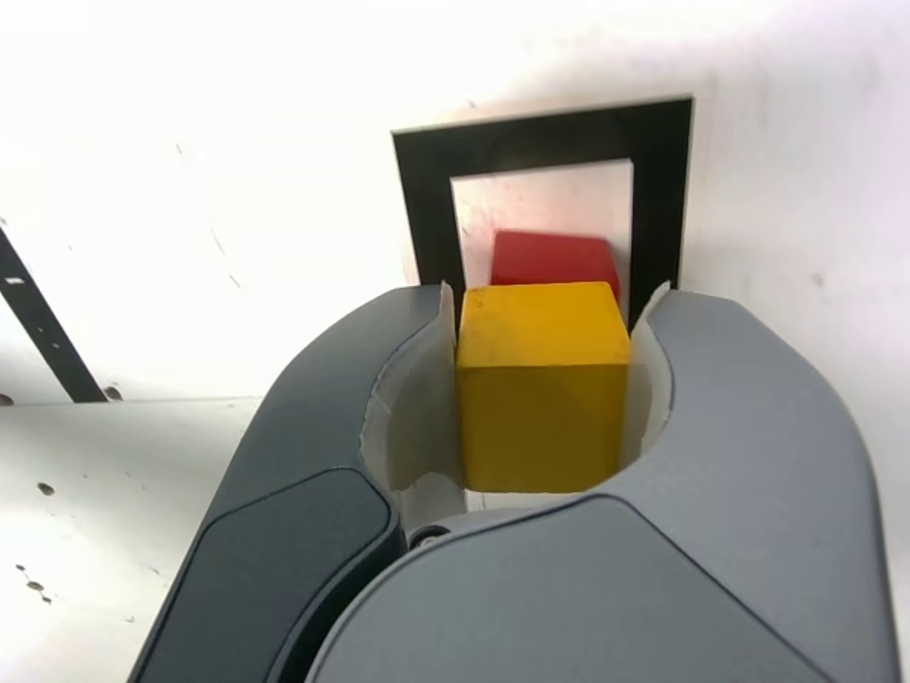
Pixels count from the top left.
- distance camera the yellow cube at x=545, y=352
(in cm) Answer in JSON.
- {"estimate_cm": 12}
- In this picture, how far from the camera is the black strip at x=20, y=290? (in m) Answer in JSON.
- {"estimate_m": 0.24}
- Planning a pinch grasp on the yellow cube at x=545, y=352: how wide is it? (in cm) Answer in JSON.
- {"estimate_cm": 3}
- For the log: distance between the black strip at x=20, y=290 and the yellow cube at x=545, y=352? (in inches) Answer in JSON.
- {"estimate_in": 10}
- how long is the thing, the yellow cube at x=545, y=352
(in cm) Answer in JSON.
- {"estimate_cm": 5}
